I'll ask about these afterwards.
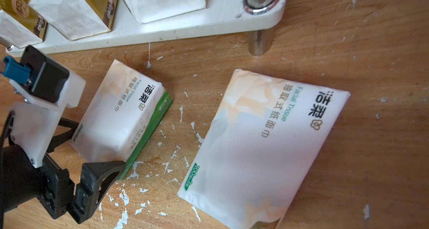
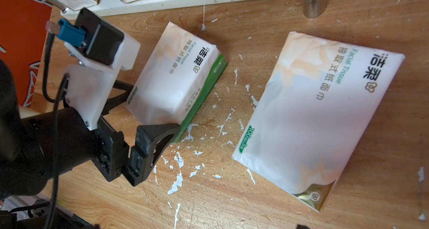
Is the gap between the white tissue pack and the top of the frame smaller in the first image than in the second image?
no
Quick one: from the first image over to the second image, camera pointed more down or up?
down
